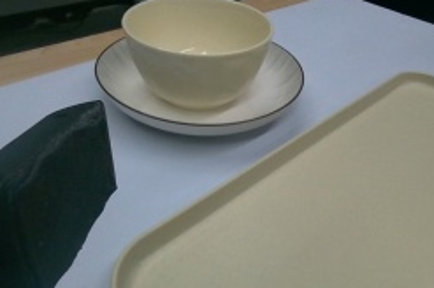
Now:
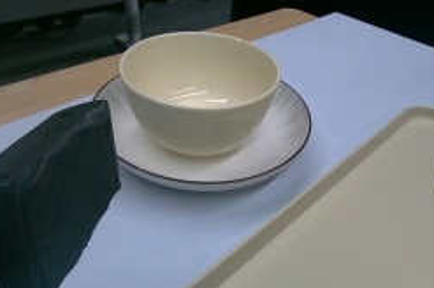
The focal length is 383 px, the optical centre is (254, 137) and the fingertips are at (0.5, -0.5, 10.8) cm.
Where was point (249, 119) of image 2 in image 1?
[242, 71]
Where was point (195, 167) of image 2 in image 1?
[193, 117]
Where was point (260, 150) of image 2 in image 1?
[255, 105]
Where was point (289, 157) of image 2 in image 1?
[280, 106]
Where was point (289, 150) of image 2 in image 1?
[281, 102]
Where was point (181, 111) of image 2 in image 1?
[178, 56]
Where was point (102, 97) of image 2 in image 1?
[107, 58]
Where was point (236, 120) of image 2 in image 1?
[229, 68]
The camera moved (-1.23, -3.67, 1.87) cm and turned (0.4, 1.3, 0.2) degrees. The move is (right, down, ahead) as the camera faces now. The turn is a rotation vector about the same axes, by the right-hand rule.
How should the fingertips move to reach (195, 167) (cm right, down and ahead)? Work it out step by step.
In image 1: (193, 117)
Lens distortion: small
Without the rotation = (193, 117) rotated by (-0.4, -1.3, -0.2) degrees = (184, 120)
Disparity in y = 120 - 167 = -47 px
Pixels from centre = 120 - 137 = -17 px
Depth = (focal length * move down - pixels from centre * move ahead) / disparity = (383 * (-3.67) - (-17) * 1.87) / (-47) = (-1405.61 - (-31.79)) / (-47) = -1373.82 / (-47) = 29.2 cm
Right of the camera = (x - centre x) * depth / focal length = (195 - 254) * 29.2 / 383 = -4.5 cm
Down from the camera = (y - centre y) * depth / focal length = (167 - 137) * 29.2 / 383 = 2.3 cm
Offset = (right, down, depth) - fingertips = (-4.5, 2.3, 29.2) - (0.5, -0.5, 10.8) = (-5.0, 2.8, 18.4) cm
Would the fingertips close on that exact spot? no
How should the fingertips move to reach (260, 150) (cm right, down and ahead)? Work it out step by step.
In image 1: (255, 105)
Lens distortion: small
Without the rotation = (255, 105) rotated by (-0.4, -1.3, -0.2) degrees = (246, 108)
Disparity in y = 108 - 150 = -42 px
Pixels from centre = 108 - 137 = -29 px
Depth = (focal length * move down - pixels from centre * move ahead) / disparity = (383 * (-3.67) - (-29) * 1.87) / (-42) = (-1405.61 - (-54.23)) / (-42) = -1351.38 / (-42) = 32.2 cm
Right of the camera = (x - centre x) * depth / focal length = (260 - 254) * 32.2 / 383 = 0.5 cm
Down from the camera = (y - centre y) * depth / focal length = (150 - 137) * 32.2 / 383 = 1.1 cm
Offset = (right, down, depth) - fingertips = (0.5, 1.1, 32.2) - (0.5, -0.5, 10.8) = (0.0, 1.6, 21.4) cm
Would the fingertips close on that exact spot? no
